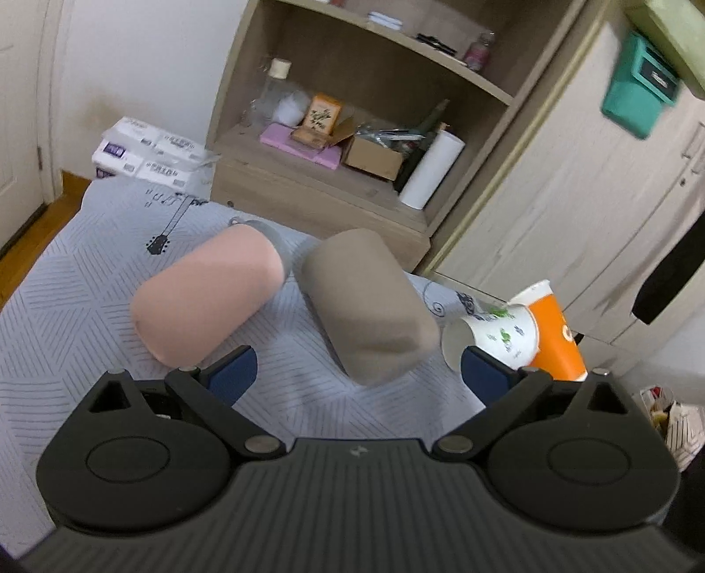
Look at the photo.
Find the distance between the orange cup and the camera. Answer in centimetres. (Use N/A if it's out of view.)

Depth: 31.8 cm.

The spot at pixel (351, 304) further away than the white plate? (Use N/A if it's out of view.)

N/A

Is a pink cup visible?

yes

Quick one: the spot at pixel (508, 432) nearer the lens than the spot at pixel (114, 286)?

yes

Guess how far the spot at pixel (295, 96) is from the lens. Answer in centimetres.

About 67.7 cm.

Can you tell if the spot at pixel (450, 49) is closer to the camera than the small white paper cup? (Use N/A if it's out of view.)

no

